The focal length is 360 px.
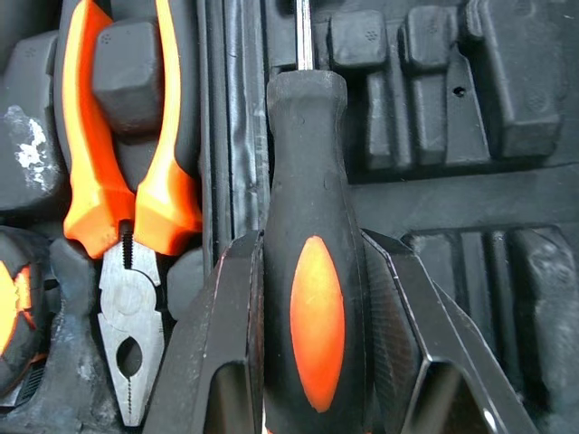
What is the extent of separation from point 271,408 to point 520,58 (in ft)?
0.380

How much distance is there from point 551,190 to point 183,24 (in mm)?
128

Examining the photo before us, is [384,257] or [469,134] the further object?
[469,134]

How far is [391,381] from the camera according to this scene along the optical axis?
0.215 ft

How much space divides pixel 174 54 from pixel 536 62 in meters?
0.110

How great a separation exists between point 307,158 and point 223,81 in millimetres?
47

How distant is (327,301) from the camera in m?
0.073

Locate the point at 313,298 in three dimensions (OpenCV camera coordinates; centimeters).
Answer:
(0.5, 1.7, 7.3)

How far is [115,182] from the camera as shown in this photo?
0.119 m

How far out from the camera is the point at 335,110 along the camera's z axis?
92 mm

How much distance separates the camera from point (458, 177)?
0.114 m

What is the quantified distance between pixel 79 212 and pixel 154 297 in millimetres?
36

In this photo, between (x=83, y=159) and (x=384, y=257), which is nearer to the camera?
(x=384, y=257)

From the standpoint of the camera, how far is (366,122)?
0.111 m

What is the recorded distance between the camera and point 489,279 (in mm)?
105

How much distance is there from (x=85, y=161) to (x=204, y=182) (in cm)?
4.0

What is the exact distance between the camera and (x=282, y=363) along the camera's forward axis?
0.236 feet

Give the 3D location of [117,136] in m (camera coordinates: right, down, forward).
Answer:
(-0.063, -0.029, 0.129)

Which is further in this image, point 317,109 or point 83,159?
point 83,159

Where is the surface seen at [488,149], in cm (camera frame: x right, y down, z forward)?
(6.1, -2.0, 11.0)

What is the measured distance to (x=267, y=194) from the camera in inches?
4.20
